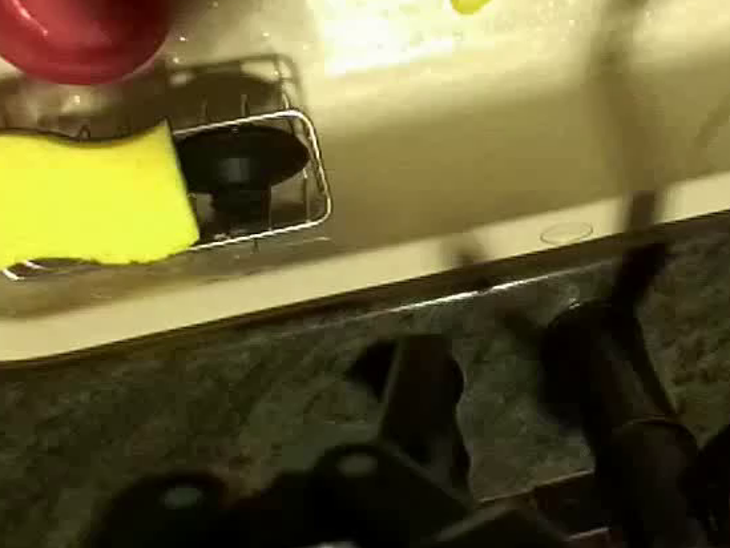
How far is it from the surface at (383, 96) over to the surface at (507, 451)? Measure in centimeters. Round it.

I'd say 27 cm.

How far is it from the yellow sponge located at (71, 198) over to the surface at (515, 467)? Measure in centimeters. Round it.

I'd say 29 cm.

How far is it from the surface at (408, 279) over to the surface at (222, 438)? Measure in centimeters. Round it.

I'd say 13 cm.

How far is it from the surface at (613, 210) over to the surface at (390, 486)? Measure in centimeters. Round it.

I'd say 45 cm.

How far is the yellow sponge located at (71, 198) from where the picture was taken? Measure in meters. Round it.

That's 0.54 m.

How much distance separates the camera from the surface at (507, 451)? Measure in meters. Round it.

Close to 0.57 m.

